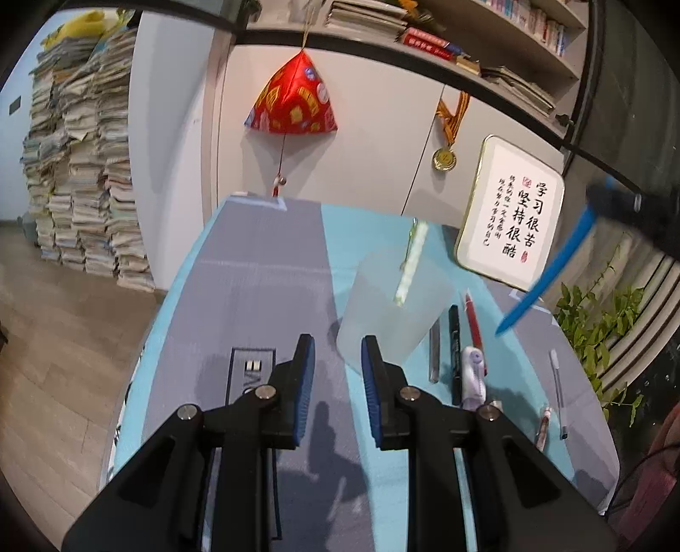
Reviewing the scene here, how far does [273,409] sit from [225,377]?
14.3 centimetres

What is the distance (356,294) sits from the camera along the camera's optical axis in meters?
0.186

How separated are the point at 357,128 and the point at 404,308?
1.763 feet

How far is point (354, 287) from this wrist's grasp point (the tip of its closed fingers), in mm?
66

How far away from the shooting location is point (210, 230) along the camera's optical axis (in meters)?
0.328

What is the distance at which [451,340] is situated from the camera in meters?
0.271

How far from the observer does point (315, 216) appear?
0.419 m

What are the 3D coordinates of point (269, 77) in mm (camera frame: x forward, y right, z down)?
(446, -164, -452)

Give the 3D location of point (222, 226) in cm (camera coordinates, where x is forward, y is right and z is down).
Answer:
(34.3, -17.1, -7.4)

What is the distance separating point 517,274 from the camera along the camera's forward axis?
0.386 meters

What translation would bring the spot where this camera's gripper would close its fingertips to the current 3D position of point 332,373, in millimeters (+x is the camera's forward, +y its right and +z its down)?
(84, -7, 49)

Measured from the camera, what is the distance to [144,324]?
71.3cm

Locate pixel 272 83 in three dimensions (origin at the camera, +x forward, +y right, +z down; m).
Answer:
(0.388, -0.134, -0.373)

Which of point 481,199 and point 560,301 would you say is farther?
point 560,301

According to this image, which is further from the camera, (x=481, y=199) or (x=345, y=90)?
(x=345, y=90)

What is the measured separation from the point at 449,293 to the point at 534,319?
0.291 metres

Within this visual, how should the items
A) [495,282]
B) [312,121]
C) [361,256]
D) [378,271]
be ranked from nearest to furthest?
[378,271]
[361,256]
[495,282]
[312,121]

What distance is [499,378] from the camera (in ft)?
0.789

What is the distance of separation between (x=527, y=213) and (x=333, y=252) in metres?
0.344

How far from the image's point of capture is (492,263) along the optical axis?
1.273 ft

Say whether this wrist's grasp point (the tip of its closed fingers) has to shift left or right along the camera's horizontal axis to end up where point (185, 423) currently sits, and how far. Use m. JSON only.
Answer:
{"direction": "left", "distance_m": 0.045}

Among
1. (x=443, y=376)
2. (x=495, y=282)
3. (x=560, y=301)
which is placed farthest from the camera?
(x=560, y=301)

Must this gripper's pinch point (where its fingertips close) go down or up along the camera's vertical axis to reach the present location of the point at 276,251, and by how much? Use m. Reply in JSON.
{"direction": "up", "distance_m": 0.068}

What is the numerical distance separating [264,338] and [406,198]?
1.926 feet

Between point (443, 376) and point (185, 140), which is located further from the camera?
point (185, 140)

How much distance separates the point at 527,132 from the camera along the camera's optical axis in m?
0.535

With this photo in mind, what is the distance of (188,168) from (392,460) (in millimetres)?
674
